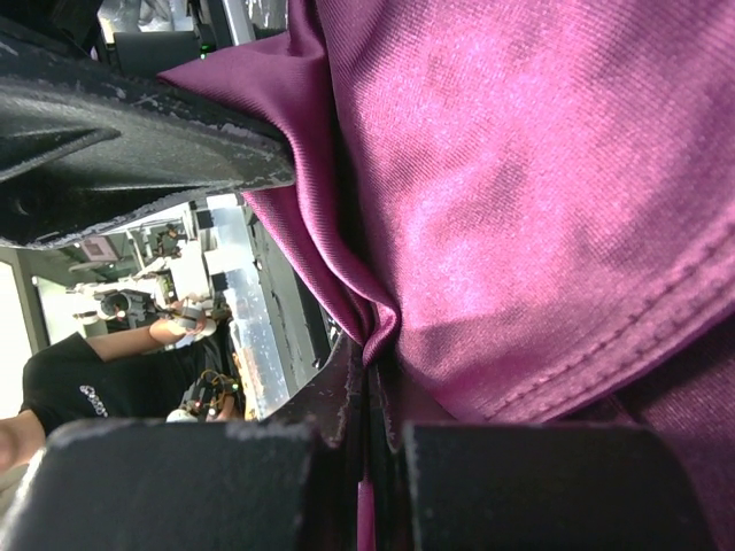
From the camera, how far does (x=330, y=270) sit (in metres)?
0.117

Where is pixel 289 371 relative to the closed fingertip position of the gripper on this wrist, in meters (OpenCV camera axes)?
(-0.062, 0.051, 0.201)

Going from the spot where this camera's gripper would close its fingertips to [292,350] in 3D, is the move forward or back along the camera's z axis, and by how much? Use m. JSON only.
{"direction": "forward", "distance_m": 0.178}

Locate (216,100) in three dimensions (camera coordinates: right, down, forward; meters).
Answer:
(-0.034, -0.039, 0.098)

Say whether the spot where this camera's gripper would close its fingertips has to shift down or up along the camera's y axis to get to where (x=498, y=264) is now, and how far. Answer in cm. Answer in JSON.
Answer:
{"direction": "up", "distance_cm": 2.2}

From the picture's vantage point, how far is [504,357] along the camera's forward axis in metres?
0.086

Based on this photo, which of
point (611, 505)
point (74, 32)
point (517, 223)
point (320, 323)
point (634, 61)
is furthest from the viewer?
point (320, 323)

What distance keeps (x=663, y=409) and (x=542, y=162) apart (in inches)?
1.60

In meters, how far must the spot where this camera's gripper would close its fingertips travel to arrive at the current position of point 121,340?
1.007

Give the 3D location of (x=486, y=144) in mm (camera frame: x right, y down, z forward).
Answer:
(20, -24, 77)

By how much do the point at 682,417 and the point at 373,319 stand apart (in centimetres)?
7.3

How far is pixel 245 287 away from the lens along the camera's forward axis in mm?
506

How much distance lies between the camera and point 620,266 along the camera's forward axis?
0.205ft

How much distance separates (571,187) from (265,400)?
56.4 cm

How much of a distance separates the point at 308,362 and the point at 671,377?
0.816ft

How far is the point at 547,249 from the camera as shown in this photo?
0.237 ft

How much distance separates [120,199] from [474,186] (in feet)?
0.281

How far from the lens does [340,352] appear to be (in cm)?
12.0

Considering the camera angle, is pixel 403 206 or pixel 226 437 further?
pixel 403 206

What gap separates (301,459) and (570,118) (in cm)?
5.7

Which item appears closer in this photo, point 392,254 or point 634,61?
point 634,61

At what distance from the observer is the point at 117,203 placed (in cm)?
11.1

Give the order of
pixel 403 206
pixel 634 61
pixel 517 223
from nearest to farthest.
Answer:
1. pixel 634 61
2. pixel 517 223
3. pixel 403 206

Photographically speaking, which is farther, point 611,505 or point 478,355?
point 478,355

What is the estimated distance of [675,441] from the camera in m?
0.065

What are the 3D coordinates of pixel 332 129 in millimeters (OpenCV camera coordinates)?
(-10, -37, 108)

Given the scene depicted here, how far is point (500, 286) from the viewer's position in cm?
8.2
